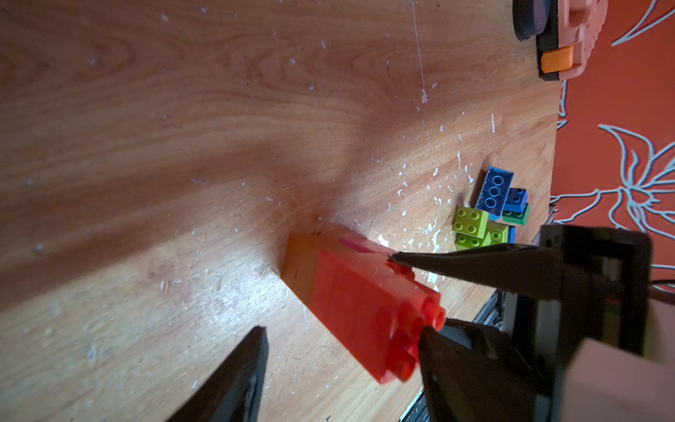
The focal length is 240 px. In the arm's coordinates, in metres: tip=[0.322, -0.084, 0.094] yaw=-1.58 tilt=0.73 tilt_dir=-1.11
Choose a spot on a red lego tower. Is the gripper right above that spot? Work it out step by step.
Red lego tower: at (362, 293)
Where the gripper would land: (267, 270)
Gap right in the image ≈ 0.016 m
Gap up in the image ≈ 0.010 m (measured in the arm's xy plane; from this camera angle, the point appears below the landing spot)
Image right, in the arm's axes = (cos(yaw), sin(yaw)) = (cos(-1.58), sin(-1.58)) = (-0.009, -1.000)
Image up, in the arm's axes = (-sin(yaw), cos(yaw)) = (1.000, -0.009)
Move = gap right · image right + gap up · image up = 0.016 · (-0.009, -1.000) + 0.010 · (1.000, -0.009) = (0.010, -0.016) m
Goal = tip + move = (0.322, -0.084) + (0.010, -0.016) = (0.332, -0.100) m
Length of the move = √(0.010² + (-0.016)²) = 0.019 m
Lined up (within 0.02 m)? 0.019 < 0.02, so yes
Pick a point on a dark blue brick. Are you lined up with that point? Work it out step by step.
Dark blue brick: at (500, 178)
Where the gripper would land: (267, 270)
Gap right in the image ≈ 0.321 m
Gap up in the image ≈ 0.045 m
Image right, in the arm's axes = (cos(yaw), sin(yaw)) = (cos(-1.58), sin(-1.58)) = (-0.009, -1.000)
Image up, in the arm's axes = (-sin(yaw), cos(yaw)) = (1.000, -0.009)
Move = gap right · image right + gap up · image up = 0.321 · (-0.009, -1.000) + 0.045 · (1.000, -0.009) = (0.042, -0.321) m
Goal = tip + move = (0.322, -0.084) + (0.042, -0.321) = (0.364, -0.405) m
Length of the move = √(0.042² + (-0.321)²) = 0.324 m
Lined up (within 0.02 m)? 0.324 ≥ 0.02, so no
